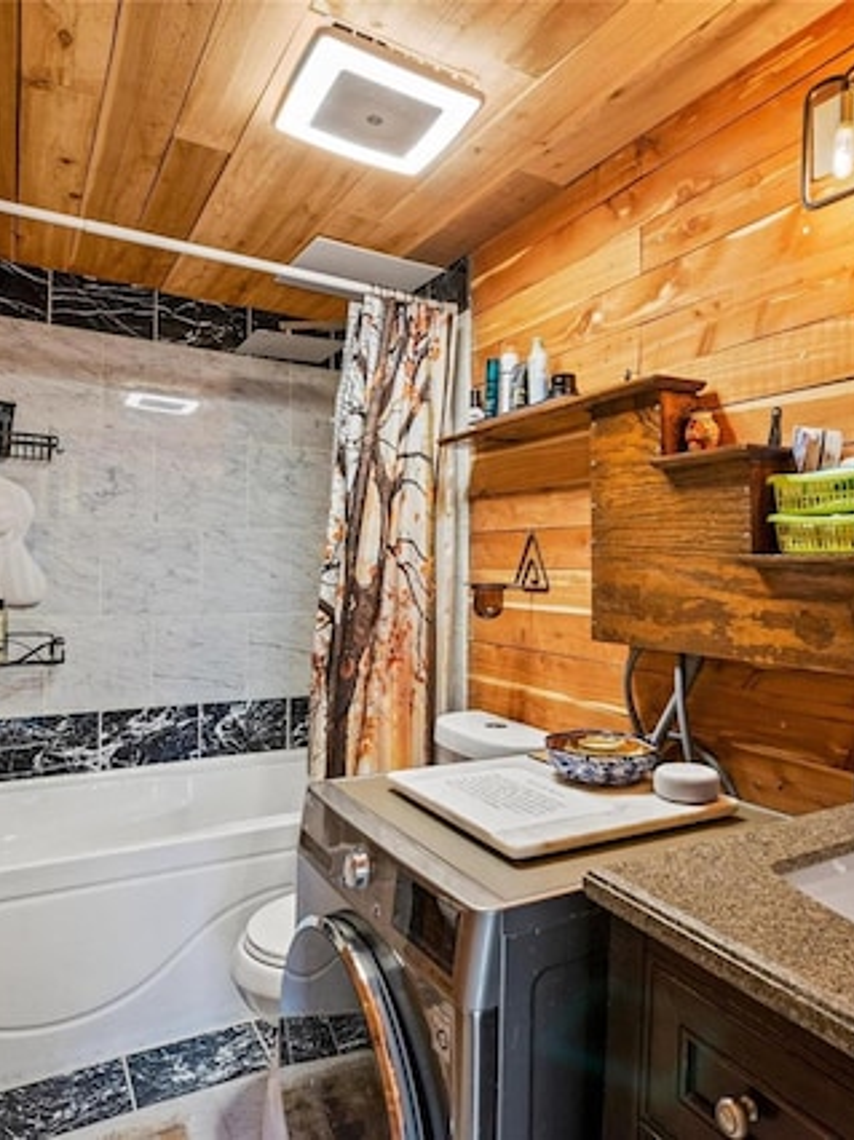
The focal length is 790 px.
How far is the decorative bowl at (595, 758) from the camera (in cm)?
148.1
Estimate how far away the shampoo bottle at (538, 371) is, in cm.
206.2
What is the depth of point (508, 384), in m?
2.17
